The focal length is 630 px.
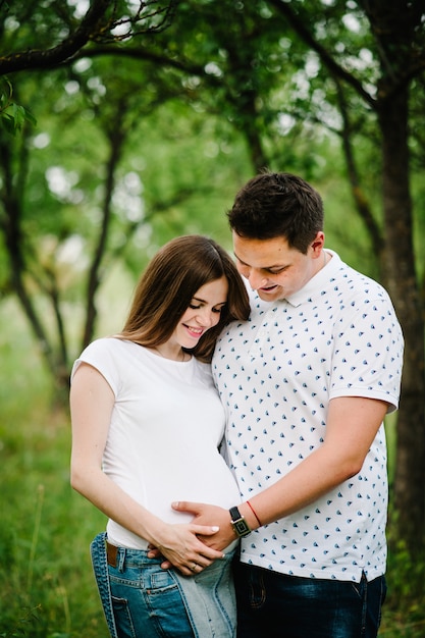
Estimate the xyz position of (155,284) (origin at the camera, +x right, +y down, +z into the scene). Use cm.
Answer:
(-24, -14, 268)

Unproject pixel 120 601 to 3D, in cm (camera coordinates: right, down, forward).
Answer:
(-34, 104, 234)

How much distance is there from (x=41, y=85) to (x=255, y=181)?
5318 millimetres

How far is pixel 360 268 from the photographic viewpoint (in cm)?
1000

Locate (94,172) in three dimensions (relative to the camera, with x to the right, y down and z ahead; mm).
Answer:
(-1938, -2397, 10383)

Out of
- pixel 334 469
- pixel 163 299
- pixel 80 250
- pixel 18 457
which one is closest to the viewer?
pixel 334 469

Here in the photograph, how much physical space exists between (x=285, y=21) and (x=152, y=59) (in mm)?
1042

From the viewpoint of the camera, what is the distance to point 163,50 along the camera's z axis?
14.9 feet

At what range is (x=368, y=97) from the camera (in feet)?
12.6

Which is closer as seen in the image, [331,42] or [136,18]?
[136,18]

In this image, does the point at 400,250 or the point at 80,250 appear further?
the point at 80,250

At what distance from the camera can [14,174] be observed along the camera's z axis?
977cm

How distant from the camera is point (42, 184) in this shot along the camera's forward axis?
33.0 feet

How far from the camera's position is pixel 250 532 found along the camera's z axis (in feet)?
7.59

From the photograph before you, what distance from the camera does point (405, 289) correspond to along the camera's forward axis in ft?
13.6

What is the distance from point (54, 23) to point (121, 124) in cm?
395

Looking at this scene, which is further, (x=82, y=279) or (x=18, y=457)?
(x=82, y=279)

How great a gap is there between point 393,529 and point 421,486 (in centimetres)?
37

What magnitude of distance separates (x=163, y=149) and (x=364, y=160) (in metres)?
3.90

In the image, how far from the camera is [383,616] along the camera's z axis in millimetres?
3805

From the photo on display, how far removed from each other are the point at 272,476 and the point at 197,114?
6999mm

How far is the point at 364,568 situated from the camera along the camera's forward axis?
230cm

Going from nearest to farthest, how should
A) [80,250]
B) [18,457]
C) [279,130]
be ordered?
[279,130]
[18,457]
[80,250]
